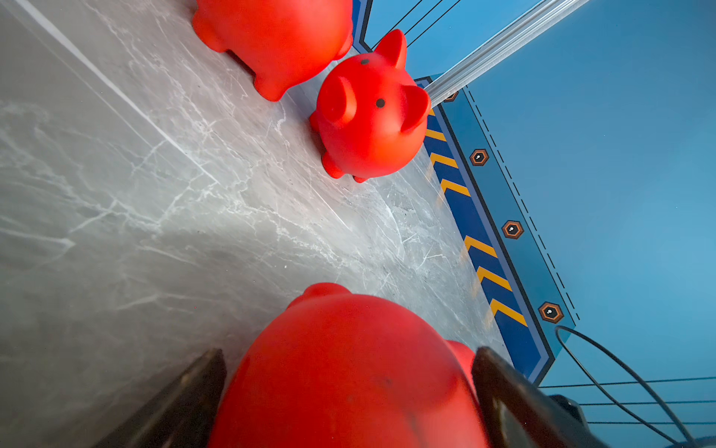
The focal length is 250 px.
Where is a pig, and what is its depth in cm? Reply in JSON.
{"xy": [369, 118], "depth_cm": 19.7}
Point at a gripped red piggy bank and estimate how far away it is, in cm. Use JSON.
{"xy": [287, 36], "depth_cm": 16.9}
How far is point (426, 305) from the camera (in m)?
0.306
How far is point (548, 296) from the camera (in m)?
0.594
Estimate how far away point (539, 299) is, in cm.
60.2
